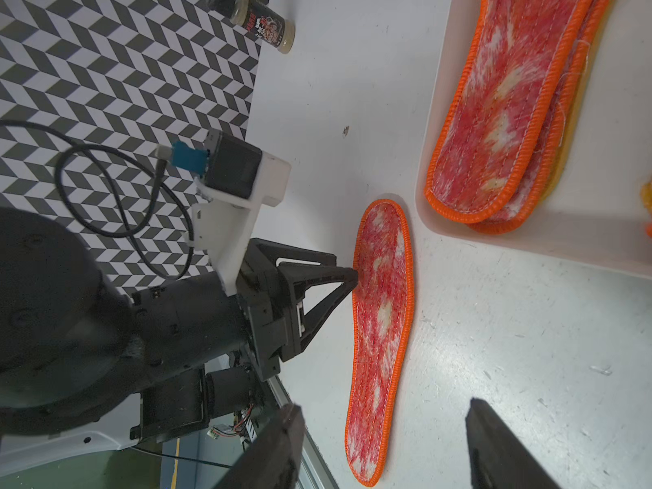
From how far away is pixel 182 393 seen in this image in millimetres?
386

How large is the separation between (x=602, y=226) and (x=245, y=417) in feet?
1.550

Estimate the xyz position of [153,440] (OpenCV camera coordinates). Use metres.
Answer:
(-0.210, 0.227, 0.362)

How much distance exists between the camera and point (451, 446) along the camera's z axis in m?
0.182

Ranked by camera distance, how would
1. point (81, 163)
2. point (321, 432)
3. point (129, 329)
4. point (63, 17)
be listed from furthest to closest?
point (81, 163) → point (63, 17) → point (321, 432) → point (129, 329)

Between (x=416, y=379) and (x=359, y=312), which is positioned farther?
(x=359, y=312)

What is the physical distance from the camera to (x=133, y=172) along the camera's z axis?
0.542m

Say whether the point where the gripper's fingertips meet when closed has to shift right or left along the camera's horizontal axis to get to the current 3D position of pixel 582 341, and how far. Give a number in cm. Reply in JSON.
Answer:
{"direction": "right", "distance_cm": 12.6}

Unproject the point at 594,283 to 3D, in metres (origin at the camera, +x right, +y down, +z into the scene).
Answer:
(0.144, 0.019, 0.127)

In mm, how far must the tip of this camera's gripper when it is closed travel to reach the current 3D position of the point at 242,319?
129

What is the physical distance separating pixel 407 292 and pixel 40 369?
20.7 centimetres

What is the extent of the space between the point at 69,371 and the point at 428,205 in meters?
0.214

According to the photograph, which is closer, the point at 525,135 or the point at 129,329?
the point at 525,135

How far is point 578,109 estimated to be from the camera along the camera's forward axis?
13.5 centimetres

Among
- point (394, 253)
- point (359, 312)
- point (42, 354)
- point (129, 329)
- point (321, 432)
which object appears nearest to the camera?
point (42, 354)

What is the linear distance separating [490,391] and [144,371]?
0.222 meters

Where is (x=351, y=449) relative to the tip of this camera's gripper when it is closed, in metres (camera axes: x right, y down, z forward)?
(0.013, 0.134, 0.168)

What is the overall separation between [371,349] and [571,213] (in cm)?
17.7

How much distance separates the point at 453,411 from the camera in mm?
183

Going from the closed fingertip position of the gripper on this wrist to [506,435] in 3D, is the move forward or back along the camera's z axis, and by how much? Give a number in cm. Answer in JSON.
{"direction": "back", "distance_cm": 2.3}

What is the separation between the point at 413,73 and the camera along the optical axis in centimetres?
23.5

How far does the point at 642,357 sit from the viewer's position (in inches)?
4.31

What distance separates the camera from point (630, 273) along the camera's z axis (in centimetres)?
10.6

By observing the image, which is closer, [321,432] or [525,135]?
[525,135]

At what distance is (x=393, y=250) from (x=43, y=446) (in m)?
0.396

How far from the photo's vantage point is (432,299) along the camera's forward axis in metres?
0.202

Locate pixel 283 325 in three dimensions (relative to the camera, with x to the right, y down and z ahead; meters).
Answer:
(-0.029, 0.055, 0.201)
